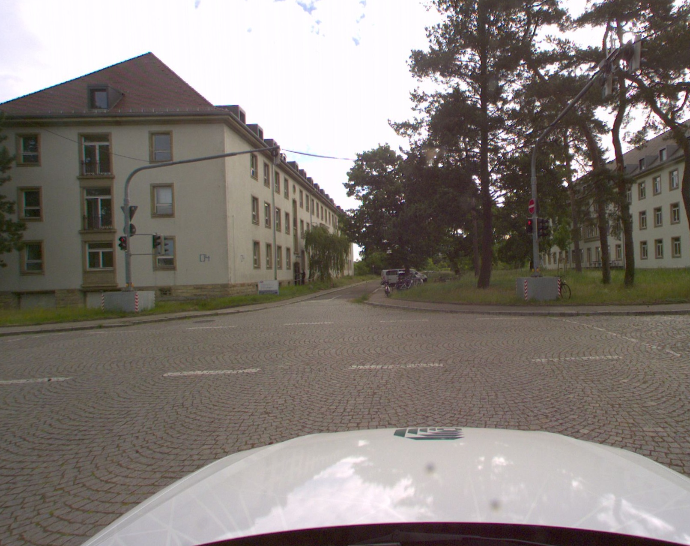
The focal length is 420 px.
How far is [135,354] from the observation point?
9.46m

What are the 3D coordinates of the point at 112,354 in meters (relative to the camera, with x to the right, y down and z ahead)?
(-4.62, 1.64, 9.56)

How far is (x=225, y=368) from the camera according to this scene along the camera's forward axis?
24.4 ft

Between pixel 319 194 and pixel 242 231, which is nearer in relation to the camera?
pixel 242 231

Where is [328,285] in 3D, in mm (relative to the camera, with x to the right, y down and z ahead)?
(-1377, 1271, 43234)

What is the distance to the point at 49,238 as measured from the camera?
102 feet

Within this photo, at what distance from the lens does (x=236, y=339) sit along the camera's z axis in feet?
35.3

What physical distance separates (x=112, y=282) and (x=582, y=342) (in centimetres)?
3007

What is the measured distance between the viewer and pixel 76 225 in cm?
3080

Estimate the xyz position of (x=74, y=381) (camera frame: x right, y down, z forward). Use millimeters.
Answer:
(-4103, 1671, 7424)

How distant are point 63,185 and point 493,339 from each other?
31524 mm

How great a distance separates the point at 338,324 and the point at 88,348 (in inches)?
231

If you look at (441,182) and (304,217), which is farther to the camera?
(304,217)

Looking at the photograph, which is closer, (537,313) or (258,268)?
(537,313)

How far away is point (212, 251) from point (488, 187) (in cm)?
1830

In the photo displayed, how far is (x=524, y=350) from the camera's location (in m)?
7.17

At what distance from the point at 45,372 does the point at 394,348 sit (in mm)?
5968

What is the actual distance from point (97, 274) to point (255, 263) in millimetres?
9957

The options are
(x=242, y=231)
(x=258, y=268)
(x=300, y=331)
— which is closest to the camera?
(x=300, y=331)

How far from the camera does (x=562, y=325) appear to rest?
9.66m

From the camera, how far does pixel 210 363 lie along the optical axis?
26.1ft

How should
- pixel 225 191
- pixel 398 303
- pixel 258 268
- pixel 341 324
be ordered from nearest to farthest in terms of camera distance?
pixel 341 324 → pixel 398 303 → pixel 225 191 → pixel 258 268

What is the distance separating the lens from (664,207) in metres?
39.3
